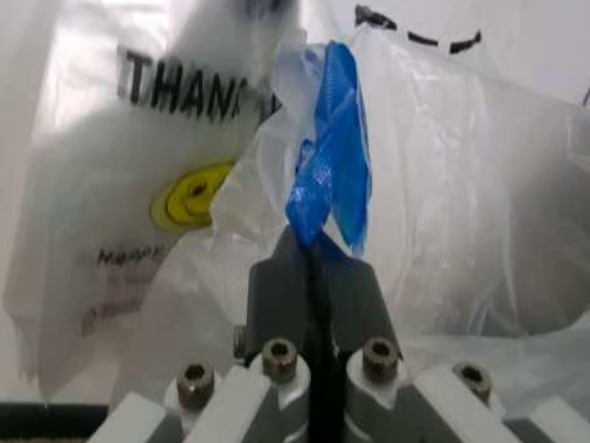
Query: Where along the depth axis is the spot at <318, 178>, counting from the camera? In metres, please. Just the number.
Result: 0.132
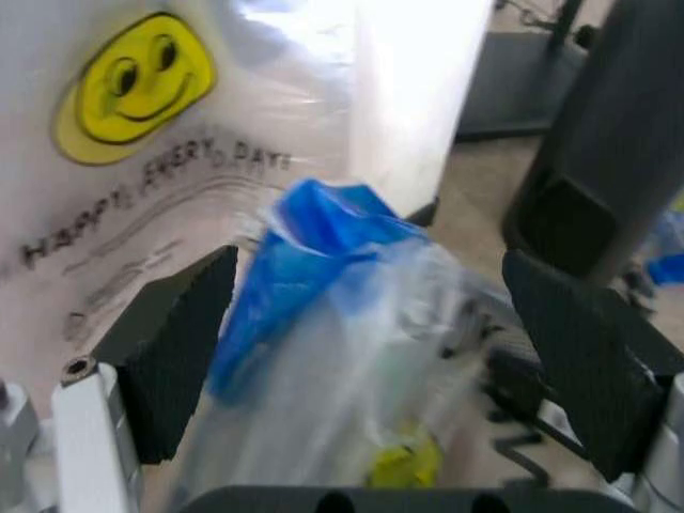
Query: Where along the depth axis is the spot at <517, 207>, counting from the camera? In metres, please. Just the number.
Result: 0.737
